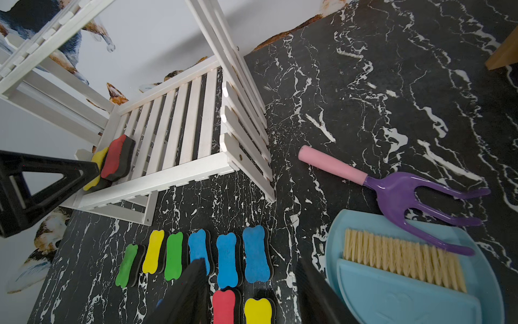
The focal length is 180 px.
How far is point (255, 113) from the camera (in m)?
0.313
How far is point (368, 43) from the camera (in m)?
0.360
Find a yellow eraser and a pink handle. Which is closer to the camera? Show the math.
Yellow eraser: pixel (258, 308), depth ~ 24.6 cm
Pink handle: pixel (310, 155), depth ~ 29.2 cm
Compare the depths: 24.6 < 29.2
Answer: yellow eraser
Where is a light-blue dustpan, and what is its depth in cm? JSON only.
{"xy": [384, 297], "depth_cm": 20.0}
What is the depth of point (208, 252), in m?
0.309
